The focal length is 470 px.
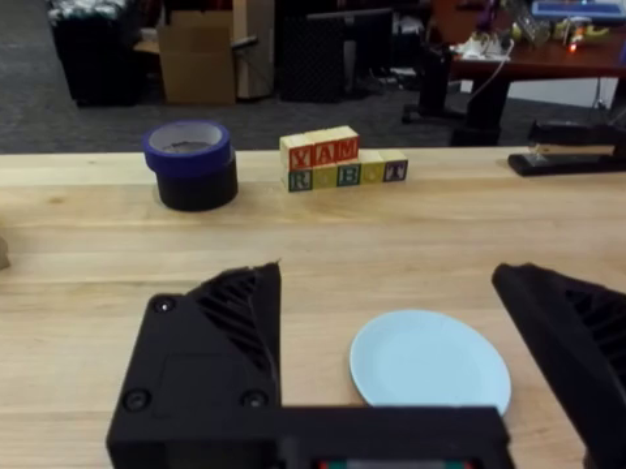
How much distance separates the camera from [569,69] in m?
1.359

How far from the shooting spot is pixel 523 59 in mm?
1393

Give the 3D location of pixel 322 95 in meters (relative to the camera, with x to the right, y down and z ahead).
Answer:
(0.061, -0.917, 3.158)

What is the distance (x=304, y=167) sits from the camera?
557mm

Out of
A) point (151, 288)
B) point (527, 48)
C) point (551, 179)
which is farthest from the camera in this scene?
point (527, 48)

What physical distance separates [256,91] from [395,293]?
2944 mm

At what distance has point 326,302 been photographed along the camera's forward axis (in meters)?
0.420

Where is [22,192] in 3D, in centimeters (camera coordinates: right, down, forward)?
(-35.3, -5.2, 55.6)

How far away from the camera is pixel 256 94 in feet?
10.408

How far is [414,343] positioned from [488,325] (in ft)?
0.236

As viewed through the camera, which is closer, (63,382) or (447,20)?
(63,382)

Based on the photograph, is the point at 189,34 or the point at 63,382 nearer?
the point at 63,382

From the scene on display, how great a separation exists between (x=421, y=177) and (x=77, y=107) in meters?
3.053

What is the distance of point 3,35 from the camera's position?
447.9cm

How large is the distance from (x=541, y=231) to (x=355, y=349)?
27.4 cm

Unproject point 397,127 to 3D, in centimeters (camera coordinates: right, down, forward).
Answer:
(49.2, -63.4, 284.6)

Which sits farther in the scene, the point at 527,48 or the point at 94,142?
the point at 94,142

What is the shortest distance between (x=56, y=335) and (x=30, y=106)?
3284 millimetres

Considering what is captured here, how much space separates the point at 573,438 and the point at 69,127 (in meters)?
3.063

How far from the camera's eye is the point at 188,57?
292.4 cm

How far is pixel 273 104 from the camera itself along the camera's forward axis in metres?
3.120

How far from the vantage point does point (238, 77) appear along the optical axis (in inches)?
120.99

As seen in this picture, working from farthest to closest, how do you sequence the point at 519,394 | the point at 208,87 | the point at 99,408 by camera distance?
the point at 208,87, the point at 519,394, the point at 99,408
